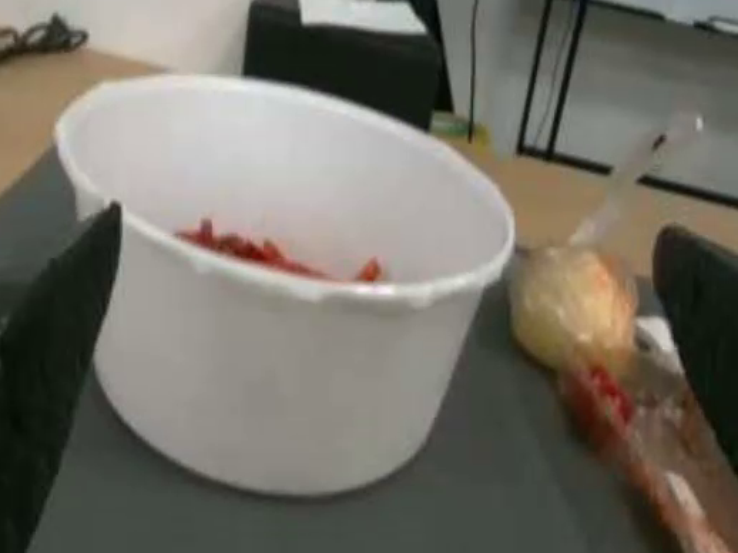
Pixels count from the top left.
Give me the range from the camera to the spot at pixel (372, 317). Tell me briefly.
Somewhere near 27.8 cm.
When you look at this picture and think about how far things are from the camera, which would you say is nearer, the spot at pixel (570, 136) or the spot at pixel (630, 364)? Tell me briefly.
The spot at pixel (630, 364) is closest.
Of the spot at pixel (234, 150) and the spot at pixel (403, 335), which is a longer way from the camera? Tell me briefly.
It would be the spot at pixel (234, 150).
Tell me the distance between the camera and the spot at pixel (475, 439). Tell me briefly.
I'd say 38.9 cm.
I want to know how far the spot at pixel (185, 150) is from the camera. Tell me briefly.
Roughly 43.9 cm.
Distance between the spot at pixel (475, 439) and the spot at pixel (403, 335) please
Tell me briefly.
That's roughly 11.6 cm.
